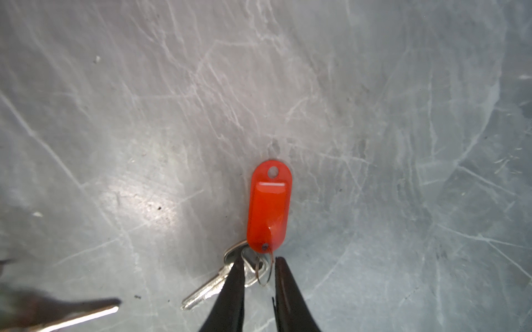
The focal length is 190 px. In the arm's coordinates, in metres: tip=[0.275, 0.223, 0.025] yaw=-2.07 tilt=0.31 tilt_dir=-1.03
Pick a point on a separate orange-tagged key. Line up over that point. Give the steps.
Separate orange-tagged key: pixel (268, 206)
Spot straight below the gripper: (254, 252)
Error right in the image ≈ 0.008 m
Error up in the image ≈ 0.026 m
Image right, in the arm's axes = (cos(yaw), sin(yaw)) = (cos(-2.07), sin(-2.07)) = (-0.479, -0.878)
Image up, in the arm's axes = (-sin(yaw), cos(yaw)) = (0.878, -0.479)
Move = error right × image right + error up × image up = 0.008 × (-0.479, -0.878) + 0.026 × (0.878, -0.479) = (0.019, -0.019) m
Goal = tip + move = (0.275, 0.223) + (0.019, -0.019) = (0.294, 0.204) m
Distance to move = √(0.019² + (-0.019)²) = 0.027 m
Lined up before the move (within 0.02 m)? 0.027 ≥ 0.02, so no
